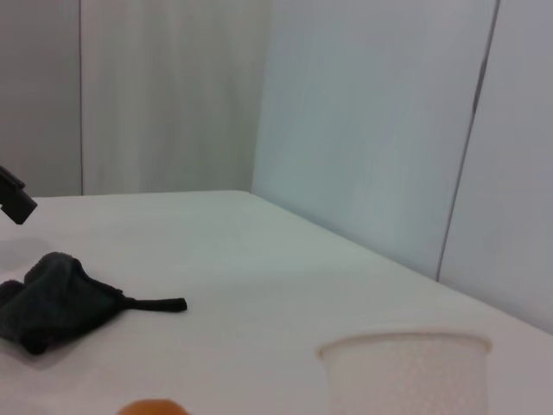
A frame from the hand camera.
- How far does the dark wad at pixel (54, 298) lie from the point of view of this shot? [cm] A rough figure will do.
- 36 centimeters
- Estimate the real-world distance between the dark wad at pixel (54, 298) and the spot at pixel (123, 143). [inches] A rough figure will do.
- 48 inches
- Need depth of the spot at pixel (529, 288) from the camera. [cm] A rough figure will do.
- 48 centimeters
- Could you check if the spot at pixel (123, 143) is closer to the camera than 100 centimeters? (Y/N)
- N
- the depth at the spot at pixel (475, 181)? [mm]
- 522 millimeters
